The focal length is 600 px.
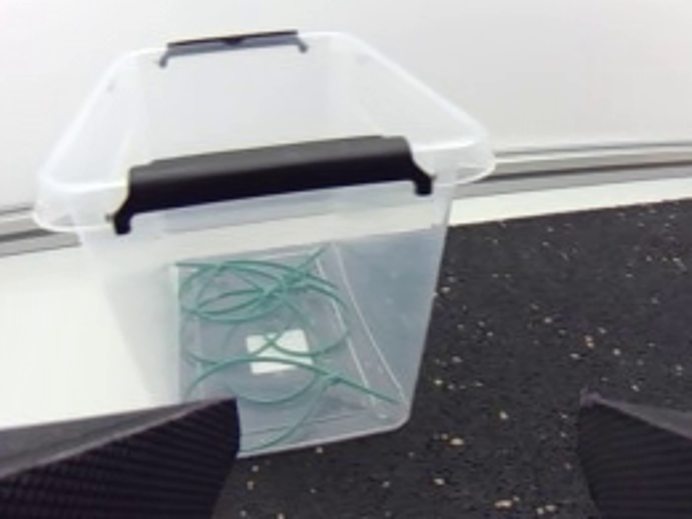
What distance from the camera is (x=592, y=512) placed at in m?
0.276

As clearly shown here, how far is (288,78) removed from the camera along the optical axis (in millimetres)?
466

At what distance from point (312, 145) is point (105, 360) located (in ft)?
0.898

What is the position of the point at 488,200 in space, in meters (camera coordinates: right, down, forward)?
(0.153, -0.063, 0.634)

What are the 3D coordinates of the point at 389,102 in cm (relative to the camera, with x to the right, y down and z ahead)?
(2.5, -9.3, 34.8)

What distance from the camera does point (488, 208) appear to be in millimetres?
615

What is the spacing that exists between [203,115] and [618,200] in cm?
46.0

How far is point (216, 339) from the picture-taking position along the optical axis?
268 millimetres

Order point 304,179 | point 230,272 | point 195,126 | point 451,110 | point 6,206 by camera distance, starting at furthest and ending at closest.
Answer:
point 6,206 > point 195,126 > point 451,110 > point 230,272 > point 304,179

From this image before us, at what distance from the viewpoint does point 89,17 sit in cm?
50.9

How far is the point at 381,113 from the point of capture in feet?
1.185

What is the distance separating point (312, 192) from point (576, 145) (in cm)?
55.4

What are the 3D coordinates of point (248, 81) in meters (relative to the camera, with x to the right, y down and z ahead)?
(-0.079, -0.141, 0.460)

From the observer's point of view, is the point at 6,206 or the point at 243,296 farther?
the point at 6,206

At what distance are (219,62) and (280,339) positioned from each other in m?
0.265

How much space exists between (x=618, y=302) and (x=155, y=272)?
1.169 feet

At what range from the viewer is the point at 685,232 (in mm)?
539

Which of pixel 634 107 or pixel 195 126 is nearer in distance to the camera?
pixel 195 126

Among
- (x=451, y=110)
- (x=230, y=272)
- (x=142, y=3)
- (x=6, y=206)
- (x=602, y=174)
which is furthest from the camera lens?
(x=602, y=174)

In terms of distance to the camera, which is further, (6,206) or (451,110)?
(6,206)

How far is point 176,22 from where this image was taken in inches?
20.96

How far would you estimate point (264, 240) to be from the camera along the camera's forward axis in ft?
0.780

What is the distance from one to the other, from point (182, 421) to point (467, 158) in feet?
0.587
